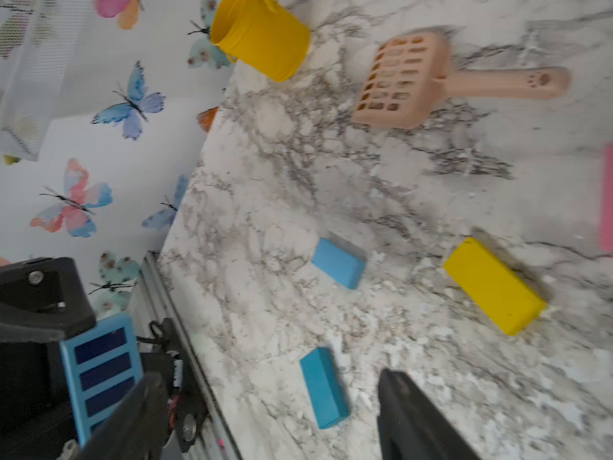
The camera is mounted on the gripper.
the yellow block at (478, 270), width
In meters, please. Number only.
0.030

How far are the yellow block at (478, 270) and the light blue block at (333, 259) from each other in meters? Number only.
0.139

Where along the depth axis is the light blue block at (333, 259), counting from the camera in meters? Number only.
0.368

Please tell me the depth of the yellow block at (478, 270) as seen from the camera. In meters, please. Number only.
0.258

